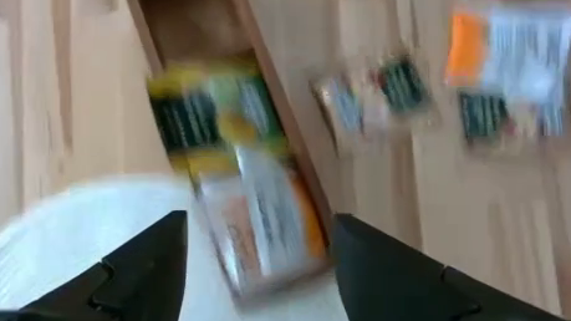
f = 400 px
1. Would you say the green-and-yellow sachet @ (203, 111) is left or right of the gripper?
Left.
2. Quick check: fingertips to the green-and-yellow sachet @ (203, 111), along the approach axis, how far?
15.4 centimetres.
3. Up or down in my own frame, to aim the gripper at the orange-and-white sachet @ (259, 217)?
Down.
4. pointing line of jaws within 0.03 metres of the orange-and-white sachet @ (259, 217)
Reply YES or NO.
NO.
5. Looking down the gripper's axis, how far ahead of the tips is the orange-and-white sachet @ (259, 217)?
10.8 centimetres.
